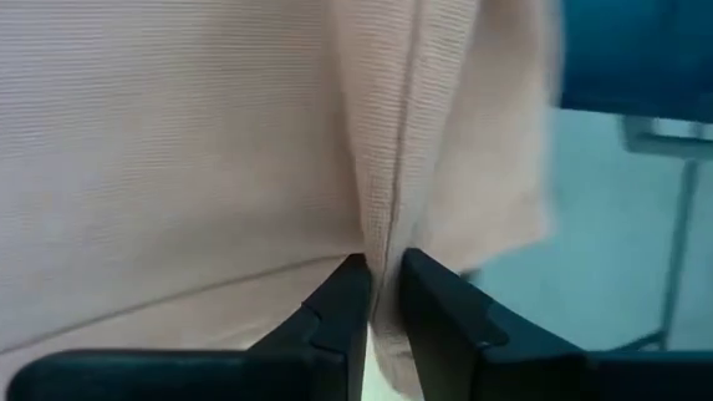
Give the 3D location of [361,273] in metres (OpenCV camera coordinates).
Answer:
(0.001, 0.016, 0.089)

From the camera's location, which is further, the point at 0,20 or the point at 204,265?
the point at 204,265

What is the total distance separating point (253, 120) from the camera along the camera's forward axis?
0.12 meters

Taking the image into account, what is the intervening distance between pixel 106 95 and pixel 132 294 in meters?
0.06

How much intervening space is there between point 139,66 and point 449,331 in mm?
96

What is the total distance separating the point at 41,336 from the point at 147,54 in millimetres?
79

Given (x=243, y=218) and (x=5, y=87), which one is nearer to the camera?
(x=5, y=87)

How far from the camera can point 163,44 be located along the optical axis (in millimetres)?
101

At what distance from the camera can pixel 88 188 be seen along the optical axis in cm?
10.0

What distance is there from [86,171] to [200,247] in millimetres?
36

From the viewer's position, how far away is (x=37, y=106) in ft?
0.30

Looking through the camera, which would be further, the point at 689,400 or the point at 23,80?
the point at 23,80

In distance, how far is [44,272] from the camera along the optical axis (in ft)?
0.33

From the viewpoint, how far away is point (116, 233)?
0.10m

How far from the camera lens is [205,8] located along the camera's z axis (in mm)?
103

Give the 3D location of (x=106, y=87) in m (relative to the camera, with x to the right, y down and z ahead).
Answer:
(-0.062, -0.028, 0.098)

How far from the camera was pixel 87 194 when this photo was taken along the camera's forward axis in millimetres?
101
